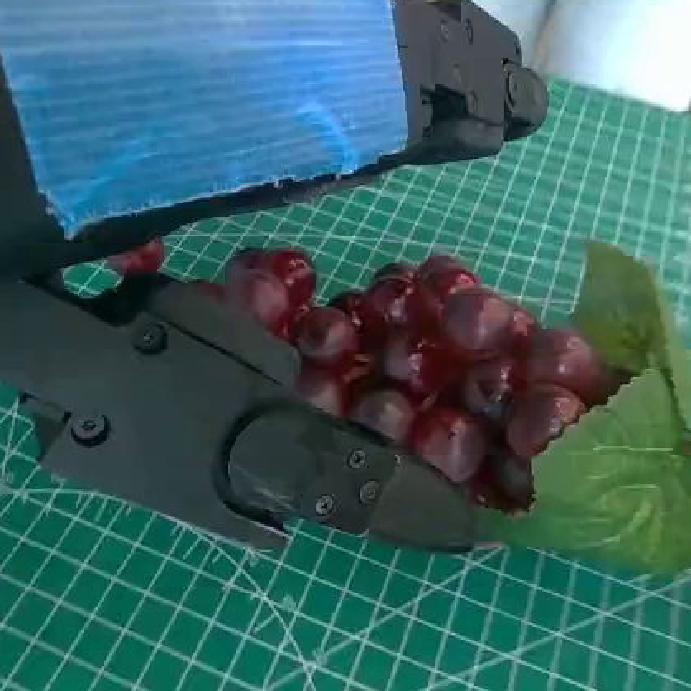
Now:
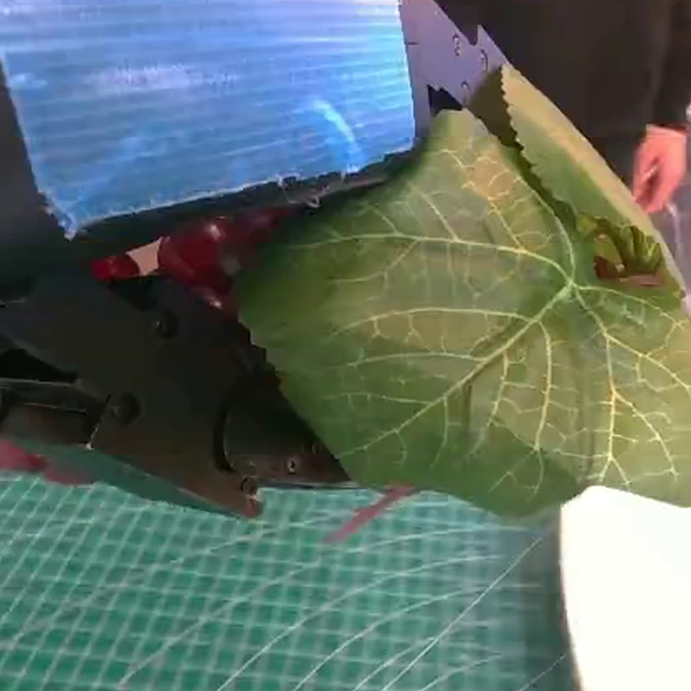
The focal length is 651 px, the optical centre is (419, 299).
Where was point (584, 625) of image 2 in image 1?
out of view
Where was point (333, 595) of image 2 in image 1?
hidden
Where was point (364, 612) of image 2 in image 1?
hidden
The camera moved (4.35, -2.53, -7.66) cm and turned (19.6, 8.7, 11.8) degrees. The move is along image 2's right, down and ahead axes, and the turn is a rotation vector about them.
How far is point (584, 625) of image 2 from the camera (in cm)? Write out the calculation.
Same point in image 1: out of view, so can't triangulate
Depth by eye ≈ 21.5 cm
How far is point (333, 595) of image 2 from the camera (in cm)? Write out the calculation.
Same point in image 1: hidden, so can't triangulate
Depth by eye ≈ 27.7 cm
